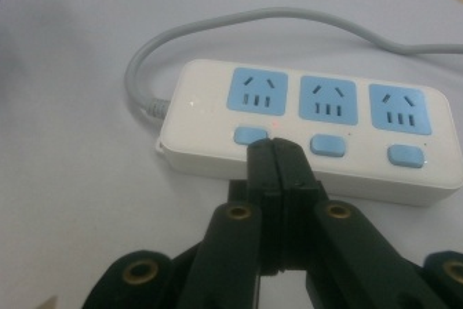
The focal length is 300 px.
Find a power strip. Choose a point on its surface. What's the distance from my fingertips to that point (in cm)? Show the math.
Where the fingertips would meet: pixel (268, 160), depth ~ 11.2 cm
Power strip: pixel (369, 126), depth ~ 17.2 cm
Ahead = object depth - fingertip depth = 17.2 - 11.2 = 6.0 cm
Right of the fingertips ~ 6.3 cm
Down from the fingertips ~ -1.6 cm
Straight-line distance = sqrt(ahead**2 + right**2 + down**2) = sqrt(6.0**2 + 6.3**2 + (-1.6)**2) = 8.8 cm
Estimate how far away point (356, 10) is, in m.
0.275
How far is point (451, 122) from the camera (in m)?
0.175
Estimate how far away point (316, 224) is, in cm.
7.1
